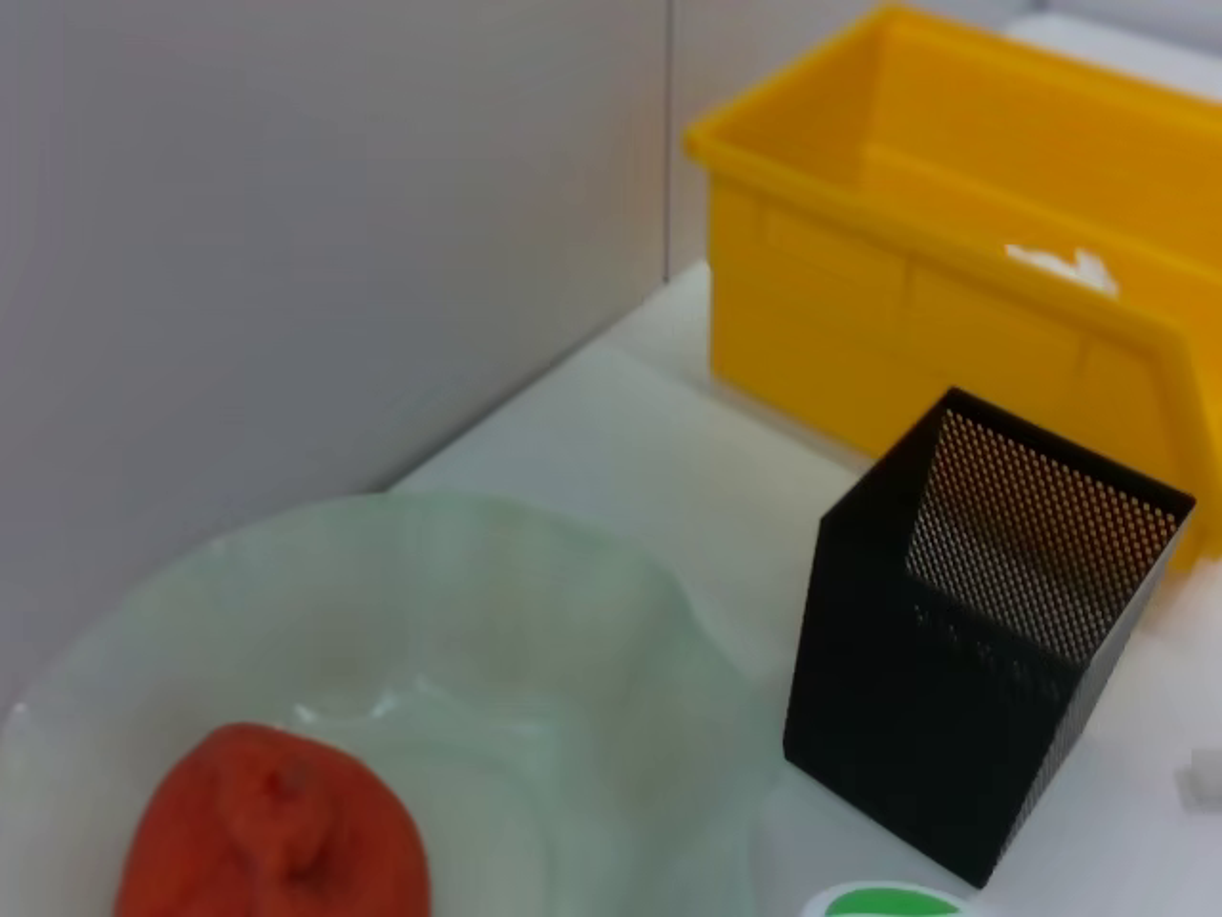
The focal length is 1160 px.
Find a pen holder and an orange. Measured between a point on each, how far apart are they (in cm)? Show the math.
Pen holder: at (984, 650), depth ≈ 29.0 cm
Orange: at (270, 841), depth ≈ 28.6 cm
Gap across the image ≈ 18.1 cm
Depth gap = 29.0 − 28.6 = 0.4 cm
Straight-line distance = √(gap across the image² + depth gap²) = √(18.1² + 0.4²) = 18.1 cm
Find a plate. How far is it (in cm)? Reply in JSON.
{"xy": [495, 629], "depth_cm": 39.0}
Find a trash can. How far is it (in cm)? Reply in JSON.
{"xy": [955, 247], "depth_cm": 38.2}
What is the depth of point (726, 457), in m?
0.481
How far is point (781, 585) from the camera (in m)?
0.431
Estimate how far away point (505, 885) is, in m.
0.347
